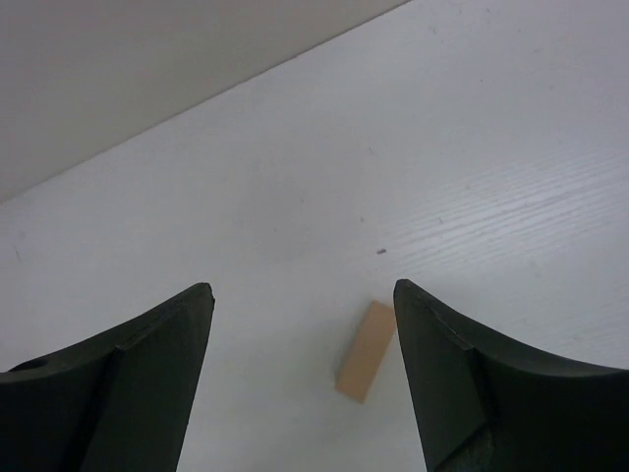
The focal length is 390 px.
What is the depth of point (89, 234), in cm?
38.6
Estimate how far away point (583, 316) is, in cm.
27.3
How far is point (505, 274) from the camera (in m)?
0.289
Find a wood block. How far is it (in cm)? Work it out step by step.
Pixel: (359, 371)
Endpoints: (348, 395), (386, 306)
Apparent size = sqrt((386 - 348)^2 + (395 - 306)^2) = 97 px
Real size ≈ 7.4 cm
Depth = focal length * real size / apparent size = 390 * 7.4 / 97 = 29.8 cm
